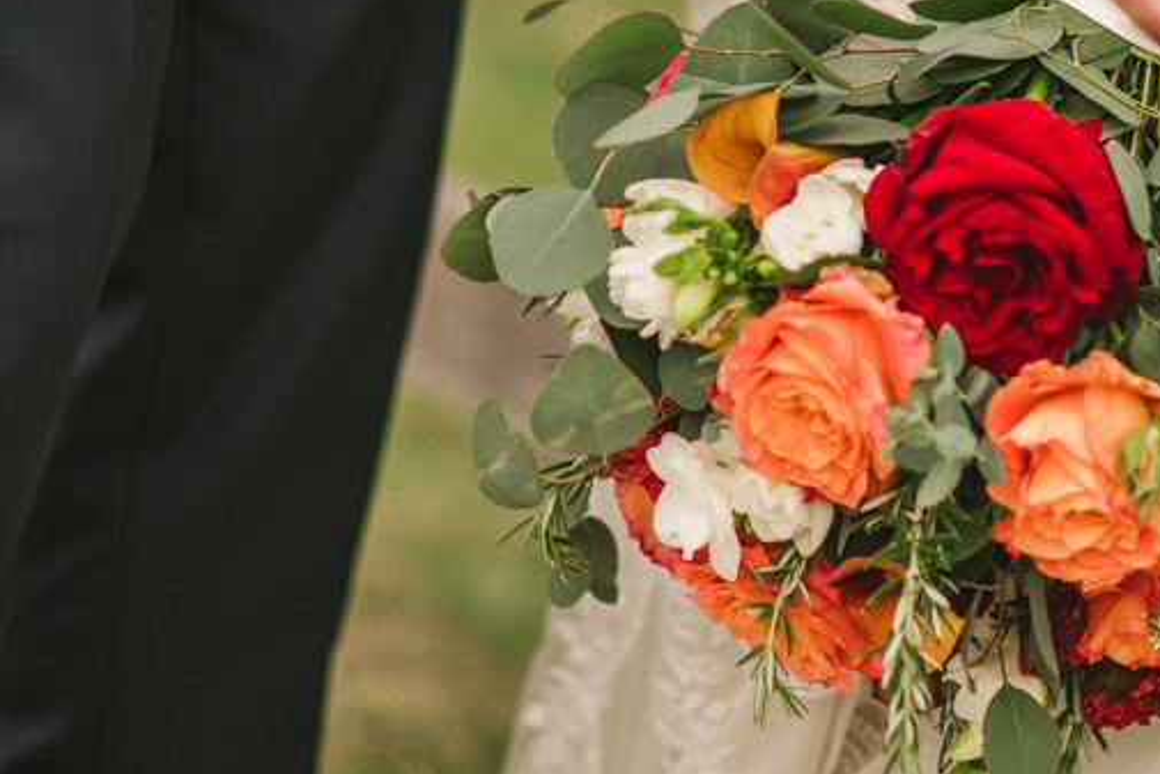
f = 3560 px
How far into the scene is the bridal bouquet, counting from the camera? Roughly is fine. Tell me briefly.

4 ft or so.

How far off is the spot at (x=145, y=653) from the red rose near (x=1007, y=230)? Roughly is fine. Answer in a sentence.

My estimate is 3 ft.

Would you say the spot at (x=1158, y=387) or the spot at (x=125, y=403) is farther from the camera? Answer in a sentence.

The more distant is the spot at (x=125, y=403).

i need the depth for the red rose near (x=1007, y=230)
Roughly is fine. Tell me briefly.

About 4 ft from the camera.

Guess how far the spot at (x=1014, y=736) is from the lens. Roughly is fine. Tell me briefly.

4 ft or so.

